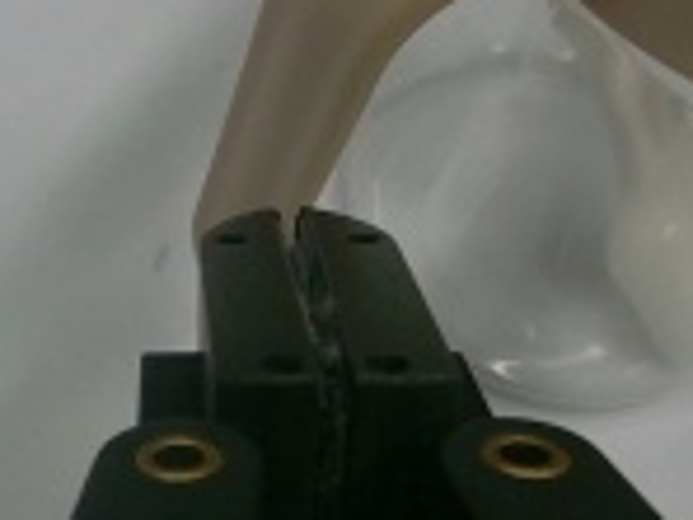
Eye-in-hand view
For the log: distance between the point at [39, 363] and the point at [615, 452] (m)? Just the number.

0.098

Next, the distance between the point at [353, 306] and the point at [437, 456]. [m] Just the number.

0.022

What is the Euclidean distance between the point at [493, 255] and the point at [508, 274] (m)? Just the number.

0.004

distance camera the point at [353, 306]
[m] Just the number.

0.096

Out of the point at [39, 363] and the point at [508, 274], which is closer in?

point at [39, 363]

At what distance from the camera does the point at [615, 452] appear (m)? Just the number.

0.178

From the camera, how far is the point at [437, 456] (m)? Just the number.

0.077

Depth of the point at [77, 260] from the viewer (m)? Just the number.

0.169

